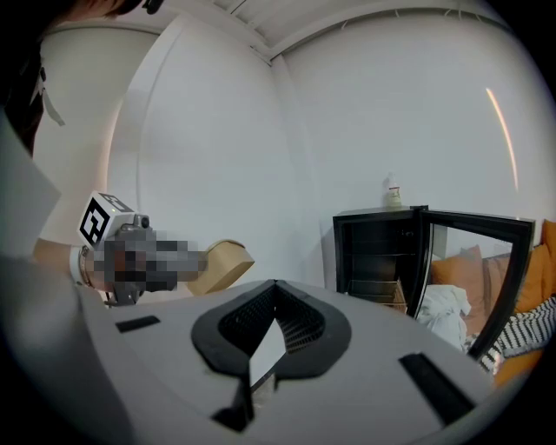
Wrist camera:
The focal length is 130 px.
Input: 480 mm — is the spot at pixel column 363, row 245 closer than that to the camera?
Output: nope
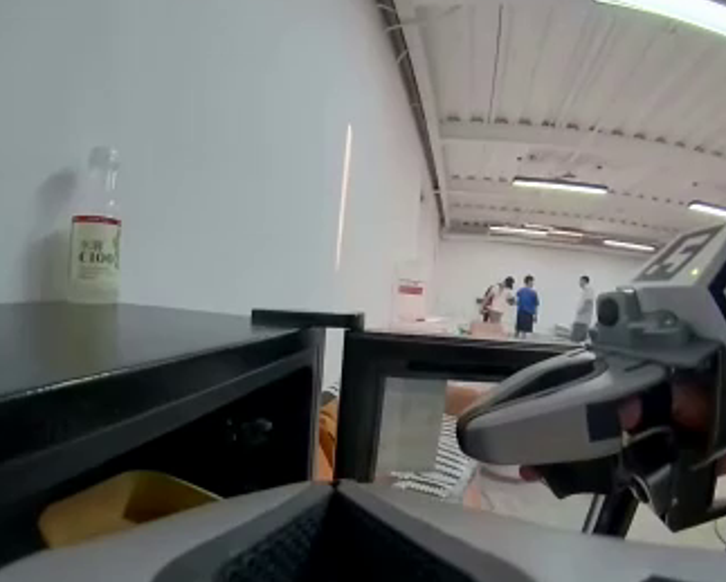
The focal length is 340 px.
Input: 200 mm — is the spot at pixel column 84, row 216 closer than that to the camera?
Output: nope
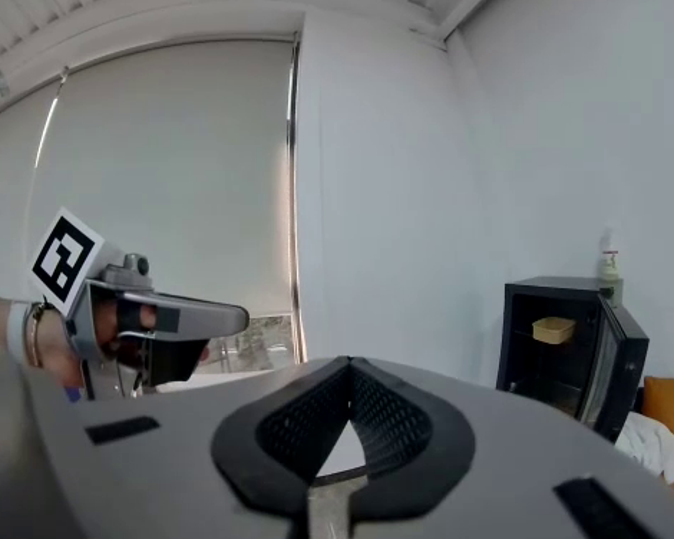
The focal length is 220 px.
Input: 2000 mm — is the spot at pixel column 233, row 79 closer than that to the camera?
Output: yep
